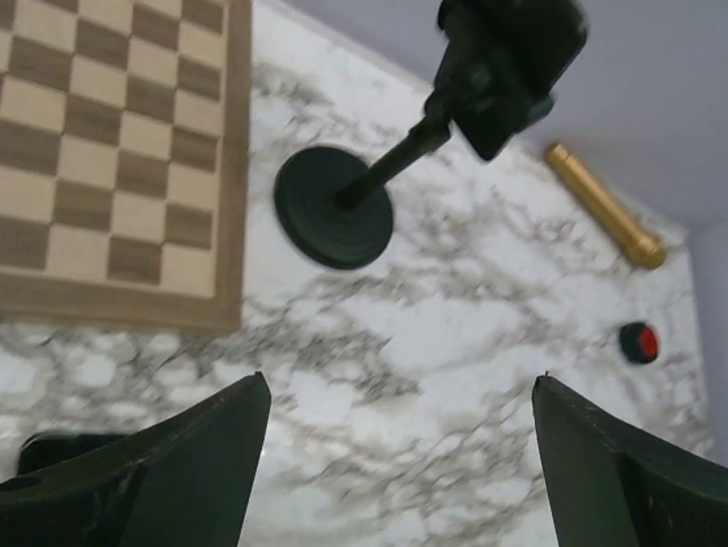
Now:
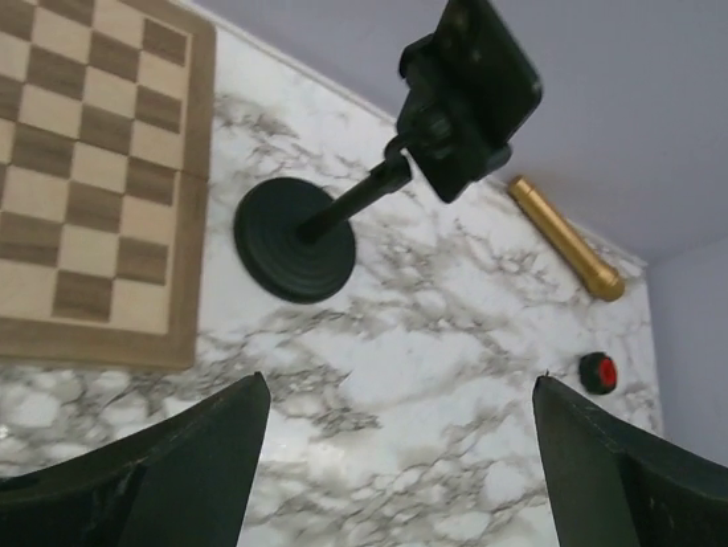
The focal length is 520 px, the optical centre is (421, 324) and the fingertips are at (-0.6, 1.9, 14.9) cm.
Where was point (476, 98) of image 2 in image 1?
[517, 46]
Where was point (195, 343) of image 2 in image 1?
[240, 308]
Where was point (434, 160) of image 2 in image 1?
[475, 114]
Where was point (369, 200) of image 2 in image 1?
[407, 162]
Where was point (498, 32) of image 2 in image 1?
out of view
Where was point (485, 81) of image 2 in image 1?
[526, 26]
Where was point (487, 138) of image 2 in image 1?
[529, 87]
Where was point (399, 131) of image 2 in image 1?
[437, 86]
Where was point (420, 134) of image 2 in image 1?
[460, 86]
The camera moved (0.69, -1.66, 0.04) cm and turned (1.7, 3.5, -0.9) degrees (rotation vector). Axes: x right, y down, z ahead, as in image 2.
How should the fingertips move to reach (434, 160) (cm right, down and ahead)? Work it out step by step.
In image 1: (475, 114)
Lens distortion: small
Corrected for the turn = (475, 114) rotated by (-1.7, -3.5, 0.9) degrees = (446, 133)
Parallax in y = 133 - 160 = -27 px
Pixels from centre = 133 - 324 = -191 px
Depth = (focal length * move down - pixels from centre * move ahead) / parallax = (520 * (-1.66) - (-191) * 0.04) / (-27) = (-863.2 - (-7.64)) / (-27) = -855.56 / (-27) = 31.7 cm
Right of the camera = (x - centre x) * depth / focal length = (434 - 421) * 31.7 / 520 = 0.8 cm
Down from the camera = (y - centre y) * depth / focal length = (160 - 324) * 31.7 / 520 = -10.0 cm
Offset = (right, down, depth) - fingertips = (0.8, -10.0, 31.7) - (-0.6, 1.9, 14.9) = (1.4, -11.9, 16.8) cm
Between the fingers? no
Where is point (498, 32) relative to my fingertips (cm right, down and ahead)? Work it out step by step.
In image 1: out of view, so can't triangulate
Depth by eye: about 24.7 cm
Right of the camera = (x - centre x) * depth / focal length = (498 - 421) * 24.7 / 520 = 3.7 cm
Down from the camera = (y - centre y) * depth / focal length = (32 - 324) * 24.7 / 520 = -13.9 cm
Offset = (right, down, depth) - fingertips = (3.7, -13.9, 24.7) - (-0.6, 1.9, 14.9) = (4.3, -15.8, 9.8) cm
Between the fingers? no
